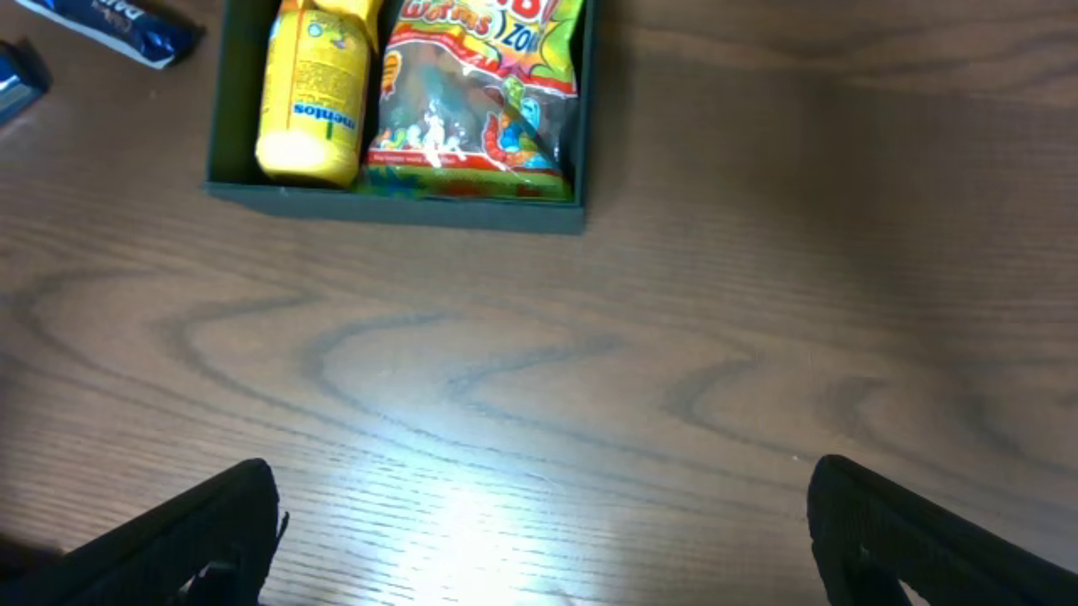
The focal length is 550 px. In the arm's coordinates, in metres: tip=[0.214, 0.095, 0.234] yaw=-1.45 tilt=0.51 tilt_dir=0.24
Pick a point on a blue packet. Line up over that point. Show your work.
Blue packet: pixel (144, 32)
Spot straight below the gripper: (561, 389)
Gap right in the picture ≈ -0.266 m
Gap up in the picture ≈ 0.223 m
Picture right, in the arm's axes = (cos(yaw), sin(yaw)) = (cos(-1.45), sin(-1.45)) = (0.121, -0.993)
Picture up, in the arm's axes = (-sin(yaw), cos(yaw)) = (0.993, 0.121)
Move = gap right * picture right + gap up * picture up = -0.266 * (0.121, -0.993) + 0.223 * (0.993, 0.121) = (0.189, 0.291) m
New position = tip + move = (0.214, 0.095) + (0.189, 0.291) = (0.403, 0.386) m
Length of the move = sqrt(0.189^2 + 0.291^2) = 0.347 m
Lined up before the move (within 0.02 m)? 0.347 >= 0.02, so no
